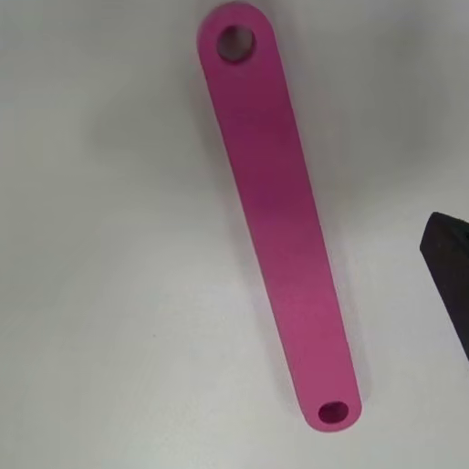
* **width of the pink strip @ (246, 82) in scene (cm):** 1.8
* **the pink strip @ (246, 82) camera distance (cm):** 13.7
